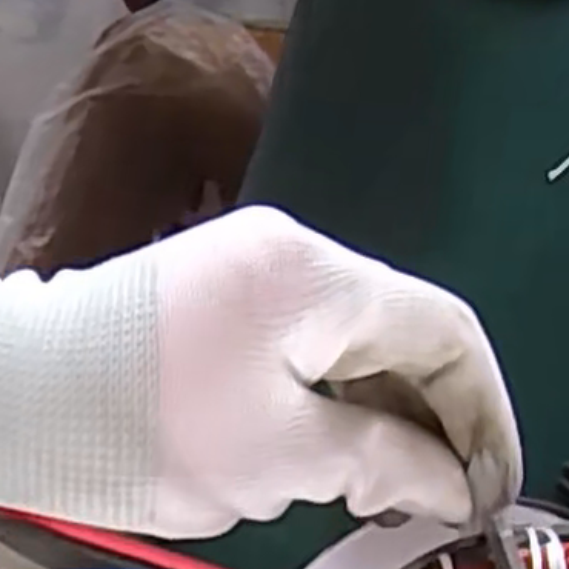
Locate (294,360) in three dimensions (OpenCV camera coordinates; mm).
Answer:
(3, 18, 246)

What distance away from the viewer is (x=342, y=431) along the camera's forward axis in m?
0.254

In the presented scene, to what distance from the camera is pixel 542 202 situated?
507 millimetres

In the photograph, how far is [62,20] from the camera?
160.0 centimetres

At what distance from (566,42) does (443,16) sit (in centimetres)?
8.0

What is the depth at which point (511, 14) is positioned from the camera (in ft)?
1.827

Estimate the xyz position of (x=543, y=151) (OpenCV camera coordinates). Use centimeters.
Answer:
(13.4, -6.8, 51.2)

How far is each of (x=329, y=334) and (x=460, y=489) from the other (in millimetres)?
52

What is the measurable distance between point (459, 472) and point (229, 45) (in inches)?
29.47

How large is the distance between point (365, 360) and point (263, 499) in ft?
0.130

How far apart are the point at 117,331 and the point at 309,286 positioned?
0.045 m

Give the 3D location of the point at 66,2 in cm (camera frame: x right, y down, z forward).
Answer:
(-33.7, -43.9, 159.2)

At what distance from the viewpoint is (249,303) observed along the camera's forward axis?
0.238 meters

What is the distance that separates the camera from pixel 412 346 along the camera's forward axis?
9.77 inches

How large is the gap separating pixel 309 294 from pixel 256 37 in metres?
0.741

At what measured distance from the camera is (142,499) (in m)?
0.243

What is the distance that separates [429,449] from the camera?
10.18 inches

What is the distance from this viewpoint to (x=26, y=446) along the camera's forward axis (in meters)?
0.244
